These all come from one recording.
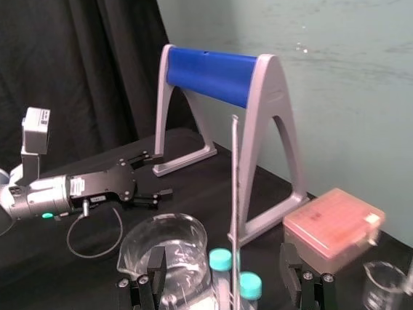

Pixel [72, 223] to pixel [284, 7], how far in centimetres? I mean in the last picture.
73.2 cm.
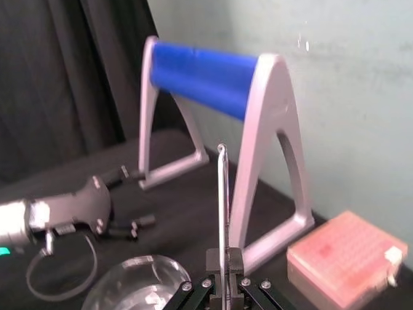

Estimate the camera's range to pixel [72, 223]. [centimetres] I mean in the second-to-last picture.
54.6 cm.
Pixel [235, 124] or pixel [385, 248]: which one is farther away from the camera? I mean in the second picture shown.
Pixel [235, 124].
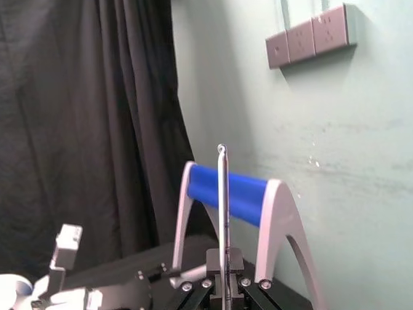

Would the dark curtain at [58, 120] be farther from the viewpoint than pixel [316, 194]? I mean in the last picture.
Yes.
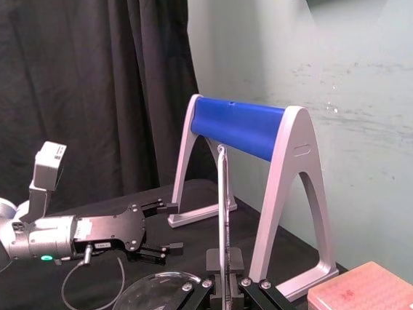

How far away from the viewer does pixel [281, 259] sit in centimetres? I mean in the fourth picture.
49.5 cm.
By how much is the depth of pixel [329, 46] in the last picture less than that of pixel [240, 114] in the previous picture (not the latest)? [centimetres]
37.7 cm.
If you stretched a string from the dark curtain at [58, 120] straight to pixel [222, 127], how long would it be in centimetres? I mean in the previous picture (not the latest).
69.0 cm.
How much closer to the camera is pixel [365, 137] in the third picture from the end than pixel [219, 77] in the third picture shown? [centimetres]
53.6 cm.
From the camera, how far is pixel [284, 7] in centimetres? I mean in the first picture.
75.6 cm.
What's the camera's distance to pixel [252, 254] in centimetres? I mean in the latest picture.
51.5 cm.
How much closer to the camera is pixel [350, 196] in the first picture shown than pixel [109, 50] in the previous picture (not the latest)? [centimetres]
66.4 cm.
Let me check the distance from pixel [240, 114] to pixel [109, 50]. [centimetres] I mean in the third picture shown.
56.2 cm.
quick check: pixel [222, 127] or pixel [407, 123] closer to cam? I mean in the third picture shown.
Pixel [407, 123].
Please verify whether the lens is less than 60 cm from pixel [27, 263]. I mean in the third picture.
No.
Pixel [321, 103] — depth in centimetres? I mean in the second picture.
69.9 cm.
